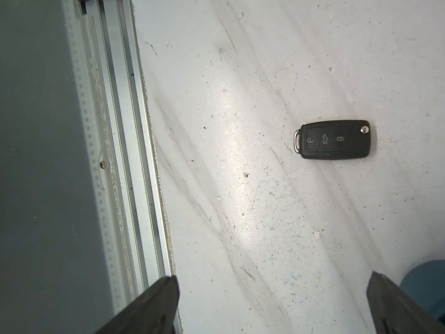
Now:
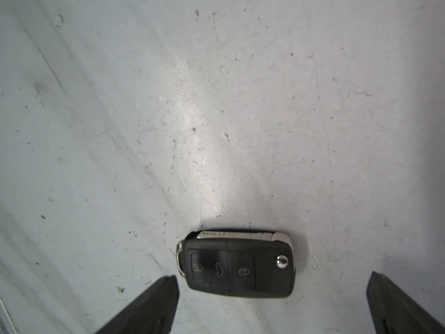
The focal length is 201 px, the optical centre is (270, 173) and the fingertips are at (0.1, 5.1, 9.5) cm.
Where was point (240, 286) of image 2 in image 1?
[337, 148]
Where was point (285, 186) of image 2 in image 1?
[362, 95]
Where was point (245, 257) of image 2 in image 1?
[342, 129]
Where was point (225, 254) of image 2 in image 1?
[329, 129]
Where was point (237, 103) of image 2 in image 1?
[336, 50]
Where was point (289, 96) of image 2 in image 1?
[367, 43]
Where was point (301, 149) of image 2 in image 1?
[373, 73]
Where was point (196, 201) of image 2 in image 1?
[305, 109]
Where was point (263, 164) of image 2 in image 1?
[350, 83]
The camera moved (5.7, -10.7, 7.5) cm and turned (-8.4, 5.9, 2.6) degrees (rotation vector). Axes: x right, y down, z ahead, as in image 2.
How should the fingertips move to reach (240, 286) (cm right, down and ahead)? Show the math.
In image 1: (337, 148)
Lens distortion: small
With the camera's turn undone = (337, 148) rotated by (8.4, -5.9, -2.6) degrees = (314, 116)
Parallax in y = 116 - 286 = -170 px
Pixels from centre = 116 - 173 = -57 px
Depth = (focal length * move down - pixels from centre * move ahead) / parallax = (201 * (-10.7) - (-57) * 7.5) / (-170) = (-2150.7 - (-427.5)) / (-170) = -1723.2 / (-170) = 10.1 cm
Right of the camera ~ -1.5 cm
Down from the camera ~ 5.3 cm
From the fingertips = (right, down, depth) - fingertips = (-1.5, 5.3, 10.1) - (0.1, 5.1, 9.5) = (-1.6, 0.2, 0.6) cm
Would closing now pinch that exact spot? yes
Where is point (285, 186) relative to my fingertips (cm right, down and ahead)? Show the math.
In image 1: (362, 95)
Lens distortion: small
With the camera's turn undone = (362, 95) rotated by (8.4, -5.9, -2.6) degrees = (339, 59)
Parallax in y = 59 - 186 = -127 px
Pixels from centre = 59 - 173 = -114 px
Depth = (focal length * move down - pixels from centre * move ahead) / parallax = (201 * (-10.7) - (-114) * 7.5) / (-127) = (-2150.7 - (-855)) / (-127) = -1295.7 / (-127) = 10.2 cm
Right of the camera = (x - centre x) * depth / focal length = (285 - 270) * 10.2 / 201 = 0.8 cm
Down from the camera = (y - centre y) * depth / focal length = (186 - 173) * 10.2 / 201 = 0.7 cm
From the fingertips = (right, down, depth) - fingertips = (0.8, 0.7, 10.2) - (0.1, 5.1, 9.5) = (0.7, -4.4, 0.7) cm
Would closing now pinch that exact spot? no
